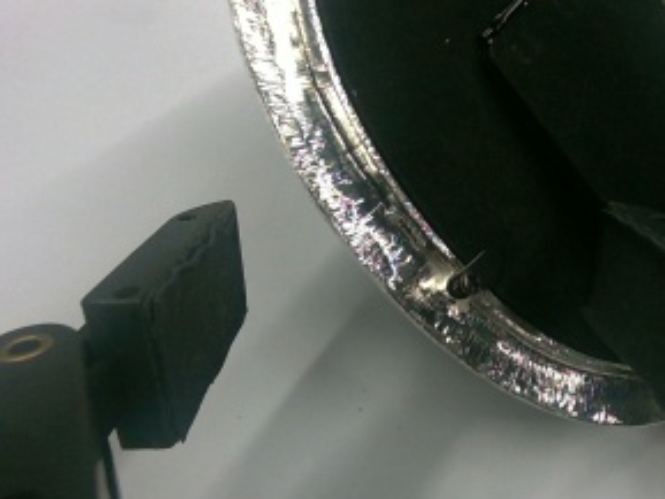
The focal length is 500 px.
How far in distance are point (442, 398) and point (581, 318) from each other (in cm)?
5.1

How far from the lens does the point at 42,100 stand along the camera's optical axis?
184mm

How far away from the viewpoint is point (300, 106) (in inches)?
3.15

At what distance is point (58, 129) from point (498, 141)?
149mm

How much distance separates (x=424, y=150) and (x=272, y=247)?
0.260 ft

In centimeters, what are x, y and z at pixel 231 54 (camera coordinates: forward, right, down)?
(21.2, -4.1, -8.1)

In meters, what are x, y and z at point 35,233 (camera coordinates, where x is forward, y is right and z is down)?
(0.151, -0.083, -0.004)

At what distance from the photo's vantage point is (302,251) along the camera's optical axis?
0.156m

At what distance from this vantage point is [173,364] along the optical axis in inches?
2.97

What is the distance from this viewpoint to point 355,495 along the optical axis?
0.115 m

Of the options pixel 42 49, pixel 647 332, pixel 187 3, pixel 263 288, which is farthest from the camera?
pixel 187 3

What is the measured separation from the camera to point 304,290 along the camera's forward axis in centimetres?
14.7

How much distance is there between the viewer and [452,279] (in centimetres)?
8.5

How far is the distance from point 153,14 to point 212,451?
186mm

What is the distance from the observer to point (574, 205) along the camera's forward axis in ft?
0.309

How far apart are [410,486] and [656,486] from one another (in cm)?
6.6

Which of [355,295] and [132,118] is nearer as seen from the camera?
[355,295]

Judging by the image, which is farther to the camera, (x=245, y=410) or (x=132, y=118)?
(x=132, y=118)

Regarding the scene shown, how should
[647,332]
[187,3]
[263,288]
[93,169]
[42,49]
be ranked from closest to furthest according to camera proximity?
[647,332]
[263,288]
[93,169]
[42,49]
[187,3]

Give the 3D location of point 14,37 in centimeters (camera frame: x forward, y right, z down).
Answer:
(20.2, -11.9, -8.0)

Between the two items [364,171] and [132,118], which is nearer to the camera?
[364,171]

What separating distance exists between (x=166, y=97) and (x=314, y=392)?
12.5cm

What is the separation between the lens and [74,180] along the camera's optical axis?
0.164 metres
